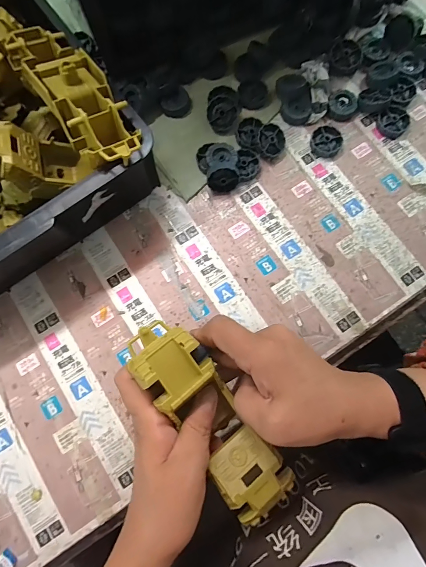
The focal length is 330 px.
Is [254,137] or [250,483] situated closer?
[250,483]

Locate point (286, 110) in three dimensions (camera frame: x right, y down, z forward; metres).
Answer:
(0.094, -0.222, 0.424)

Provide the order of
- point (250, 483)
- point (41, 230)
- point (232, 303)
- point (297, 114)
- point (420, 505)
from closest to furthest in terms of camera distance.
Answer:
point (420, 505) < point (250, 483) < point (41, 230) < point (232, 303) < point (297, 114)

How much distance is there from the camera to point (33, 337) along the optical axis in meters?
0.38

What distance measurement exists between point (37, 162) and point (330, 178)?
1.093 feet

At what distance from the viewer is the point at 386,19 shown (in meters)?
0.44

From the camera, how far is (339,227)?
0.40m

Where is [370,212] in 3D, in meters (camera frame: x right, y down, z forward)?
(0.193, -0.087, 0.404)

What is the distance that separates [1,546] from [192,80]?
583 millimetres

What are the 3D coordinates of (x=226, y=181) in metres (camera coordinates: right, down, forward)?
(0.016, -0.122, 0.394)

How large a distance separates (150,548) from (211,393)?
10.9 centimetres

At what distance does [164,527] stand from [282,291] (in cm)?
25.2

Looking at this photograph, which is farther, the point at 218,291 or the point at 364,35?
the point at 364,35

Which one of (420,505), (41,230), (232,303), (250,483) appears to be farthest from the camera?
(232,303)

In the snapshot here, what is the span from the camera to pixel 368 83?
432 mm

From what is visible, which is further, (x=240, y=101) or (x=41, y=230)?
(x=240, y=101)

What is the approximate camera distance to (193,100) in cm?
44.1

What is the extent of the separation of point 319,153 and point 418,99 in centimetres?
15.3

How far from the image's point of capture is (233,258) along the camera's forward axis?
15.55 inches

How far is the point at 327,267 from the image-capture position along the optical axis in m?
0.39

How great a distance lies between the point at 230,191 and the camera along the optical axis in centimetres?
41.2

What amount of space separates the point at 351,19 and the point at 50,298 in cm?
52.0

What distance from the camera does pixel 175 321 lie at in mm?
378
